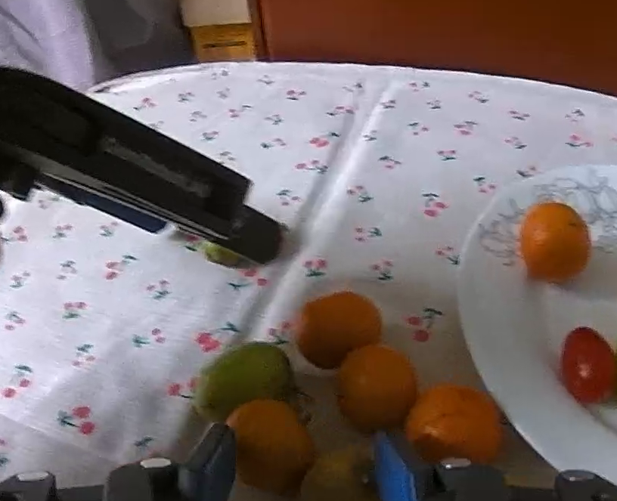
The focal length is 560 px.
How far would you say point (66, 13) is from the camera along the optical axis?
1.715ft

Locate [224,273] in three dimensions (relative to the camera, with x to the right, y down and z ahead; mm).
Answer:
(-40, 11, 267)

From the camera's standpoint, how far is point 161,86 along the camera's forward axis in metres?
0.435

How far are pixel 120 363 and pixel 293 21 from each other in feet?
0.983

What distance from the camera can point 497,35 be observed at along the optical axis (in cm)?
36.3

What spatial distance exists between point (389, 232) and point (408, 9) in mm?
195

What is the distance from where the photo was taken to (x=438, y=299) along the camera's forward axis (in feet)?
0.790

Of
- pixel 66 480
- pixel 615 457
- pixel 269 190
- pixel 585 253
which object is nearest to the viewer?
pixel 615 457

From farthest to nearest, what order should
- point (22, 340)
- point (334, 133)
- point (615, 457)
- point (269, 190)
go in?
point (334, 133)
point (269, 190)
point (22, 340)
point (615, 457)

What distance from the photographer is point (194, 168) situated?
0.159m

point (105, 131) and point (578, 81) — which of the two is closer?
point (105, 131)

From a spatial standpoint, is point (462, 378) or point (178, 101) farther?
point (178, 101)

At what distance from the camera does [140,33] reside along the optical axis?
585 millimetres

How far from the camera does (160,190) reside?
159mm

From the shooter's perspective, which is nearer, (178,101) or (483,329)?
(483,329)

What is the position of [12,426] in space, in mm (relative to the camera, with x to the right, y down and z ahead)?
(-127, 73, 209)

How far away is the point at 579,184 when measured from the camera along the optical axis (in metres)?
0.272

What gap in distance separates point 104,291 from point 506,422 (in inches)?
7.67

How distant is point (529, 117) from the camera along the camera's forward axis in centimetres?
34.4

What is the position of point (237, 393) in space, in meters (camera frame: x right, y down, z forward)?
(-0.024, 0.049, 0.189)

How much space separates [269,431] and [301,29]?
34.0 cm

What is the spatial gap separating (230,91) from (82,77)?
256mm

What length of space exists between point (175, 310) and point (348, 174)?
0.411 feet
